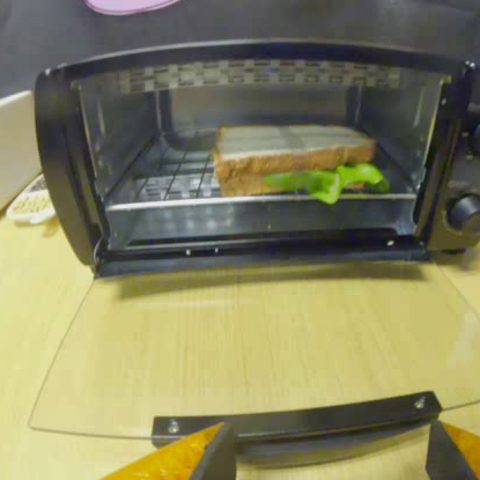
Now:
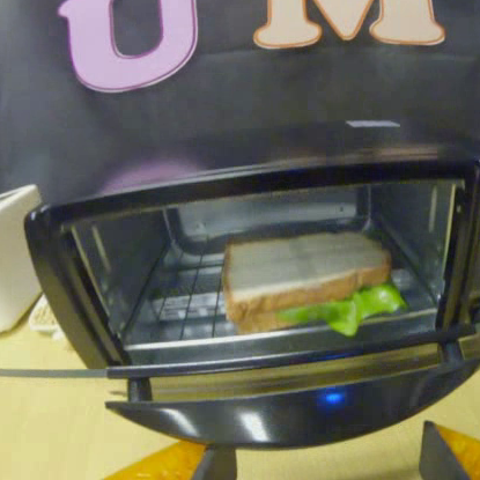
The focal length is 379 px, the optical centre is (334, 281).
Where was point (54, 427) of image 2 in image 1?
[18, 309]
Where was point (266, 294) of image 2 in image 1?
[254, 156]
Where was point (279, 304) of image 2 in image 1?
[266, 167]
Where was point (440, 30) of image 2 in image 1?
out of view
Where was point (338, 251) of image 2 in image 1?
[325, 135]
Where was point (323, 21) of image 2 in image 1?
out of view
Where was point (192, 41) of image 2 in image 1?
out of view
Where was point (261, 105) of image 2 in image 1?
[261, 34]
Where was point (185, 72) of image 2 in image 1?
out of view
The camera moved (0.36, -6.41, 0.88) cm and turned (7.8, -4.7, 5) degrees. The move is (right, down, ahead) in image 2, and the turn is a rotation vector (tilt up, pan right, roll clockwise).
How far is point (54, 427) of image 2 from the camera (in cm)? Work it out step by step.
Same point in image 1: (18, 309)
Lens distortion: too large to triangulate
Depth ≈ 24.1 cm
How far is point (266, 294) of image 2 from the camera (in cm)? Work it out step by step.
Same point in image 1: (254, 156)
Lens distortion: too large to triangulate
Depth ≈ 23.2 cm
